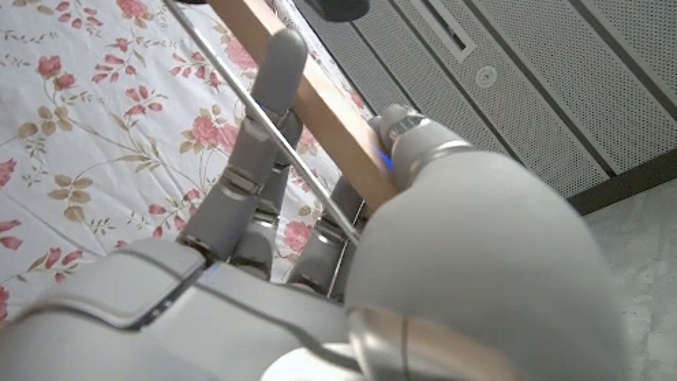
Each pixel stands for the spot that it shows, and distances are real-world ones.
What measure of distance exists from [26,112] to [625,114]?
149.1 cm

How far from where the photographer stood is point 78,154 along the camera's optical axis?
1.374 ft

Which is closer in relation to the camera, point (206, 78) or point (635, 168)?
point (206, 78)

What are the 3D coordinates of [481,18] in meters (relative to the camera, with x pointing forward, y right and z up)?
(1.199, 0.515, 0.576)

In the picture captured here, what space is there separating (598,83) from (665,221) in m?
0.441

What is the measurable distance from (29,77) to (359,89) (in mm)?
1386

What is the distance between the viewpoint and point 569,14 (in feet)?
3.442

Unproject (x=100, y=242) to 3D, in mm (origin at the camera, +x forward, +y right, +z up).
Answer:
(388, -327, -66)

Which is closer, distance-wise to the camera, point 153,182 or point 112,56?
point 153,182

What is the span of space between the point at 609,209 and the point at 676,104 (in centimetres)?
32.2

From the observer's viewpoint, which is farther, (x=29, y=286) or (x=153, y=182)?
(x=153, y=182)

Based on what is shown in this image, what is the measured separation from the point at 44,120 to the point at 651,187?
1562mm

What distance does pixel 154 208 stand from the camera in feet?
1.449

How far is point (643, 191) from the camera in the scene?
107.0 cm

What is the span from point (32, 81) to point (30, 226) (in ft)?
0.701

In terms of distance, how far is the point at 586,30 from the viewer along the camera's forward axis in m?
1.038

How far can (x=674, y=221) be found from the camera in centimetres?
83.3

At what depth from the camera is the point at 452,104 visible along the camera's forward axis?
1.377m

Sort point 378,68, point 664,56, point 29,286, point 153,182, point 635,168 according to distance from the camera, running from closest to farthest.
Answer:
1. point 29,286
2. point 153,182
3. point 664,56
4. point 635,168
5. point 378,68

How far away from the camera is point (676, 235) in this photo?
783 millimetres

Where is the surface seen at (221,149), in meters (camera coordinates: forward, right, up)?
(0.539, -0.212, 0.067)

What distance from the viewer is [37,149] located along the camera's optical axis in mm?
396

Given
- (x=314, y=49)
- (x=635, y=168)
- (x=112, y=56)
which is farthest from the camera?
(x=635, y=168)
